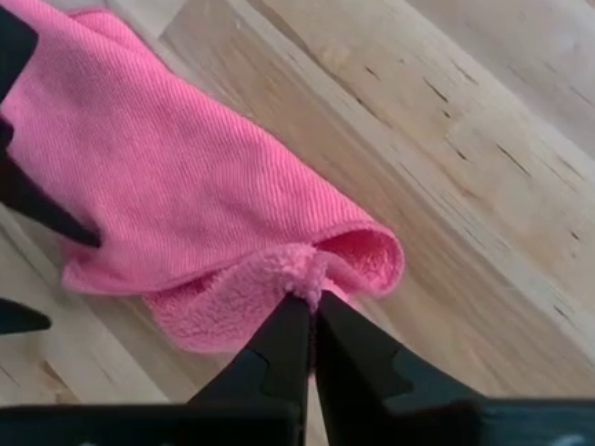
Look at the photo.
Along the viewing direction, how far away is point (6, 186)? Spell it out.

Nineteen centimetres.

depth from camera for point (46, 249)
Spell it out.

Twenty-five centimetres.

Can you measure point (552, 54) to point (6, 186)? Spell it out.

Twenty-four centimetres.

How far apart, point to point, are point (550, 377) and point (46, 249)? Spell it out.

Twenty-six centimetres.

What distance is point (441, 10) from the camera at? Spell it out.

Twenty centimetres.

